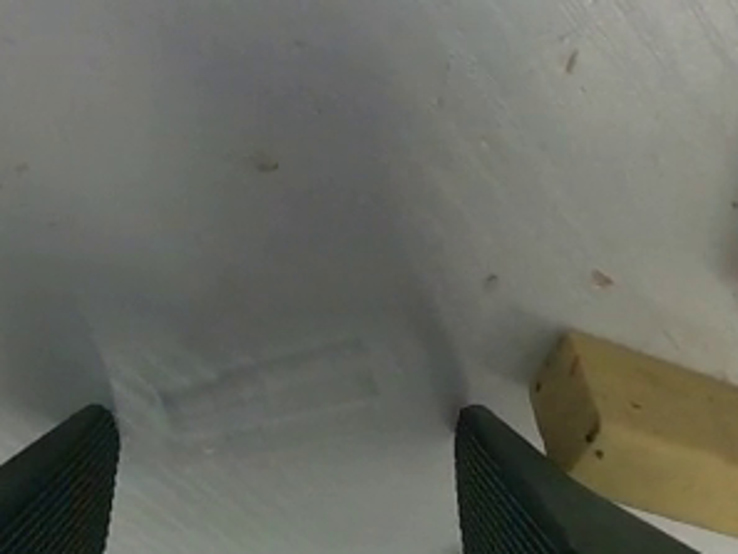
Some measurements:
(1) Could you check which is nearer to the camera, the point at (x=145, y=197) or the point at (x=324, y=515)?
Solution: the point at (x=145, y=197)
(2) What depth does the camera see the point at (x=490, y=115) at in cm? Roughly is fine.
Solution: about 12 cm
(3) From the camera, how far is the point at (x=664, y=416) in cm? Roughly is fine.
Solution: about 13 cm
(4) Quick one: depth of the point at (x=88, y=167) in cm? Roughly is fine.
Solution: about 13 cm
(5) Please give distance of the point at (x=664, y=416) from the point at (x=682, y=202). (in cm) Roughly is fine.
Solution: about 3 cm
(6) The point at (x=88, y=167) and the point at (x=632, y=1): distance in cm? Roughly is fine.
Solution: about 7 cm
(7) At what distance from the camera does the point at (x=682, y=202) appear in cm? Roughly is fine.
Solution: about 13 cm
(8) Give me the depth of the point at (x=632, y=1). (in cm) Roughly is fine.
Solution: about 12 cm
